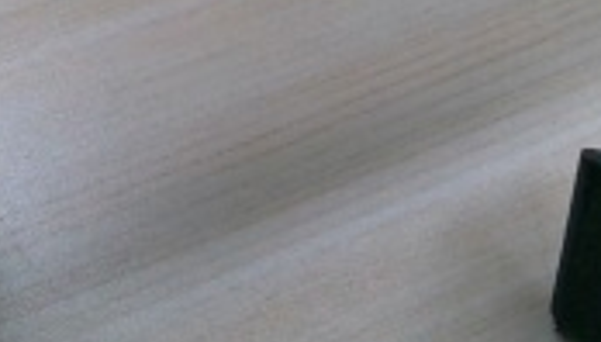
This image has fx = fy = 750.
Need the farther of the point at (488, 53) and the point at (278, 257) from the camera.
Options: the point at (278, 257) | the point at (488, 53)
the point at (488, 53)
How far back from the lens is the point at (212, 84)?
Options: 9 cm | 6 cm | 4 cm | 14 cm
14 cm
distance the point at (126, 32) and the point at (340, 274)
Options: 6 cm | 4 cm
6 cm
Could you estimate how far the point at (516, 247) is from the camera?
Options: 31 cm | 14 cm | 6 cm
14 cm
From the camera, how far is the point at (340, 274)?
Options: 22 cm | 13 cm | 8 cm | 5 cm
13 cm
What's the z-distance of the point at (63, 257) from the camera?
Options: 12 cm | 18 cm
12 cm
